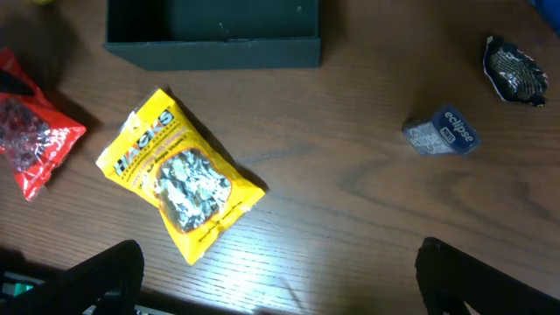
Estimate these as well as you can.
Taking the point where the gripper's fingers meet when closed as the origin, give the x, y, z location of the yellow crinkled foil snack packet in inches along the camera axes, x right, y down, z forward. (-4.9, -1.2, 8.0)
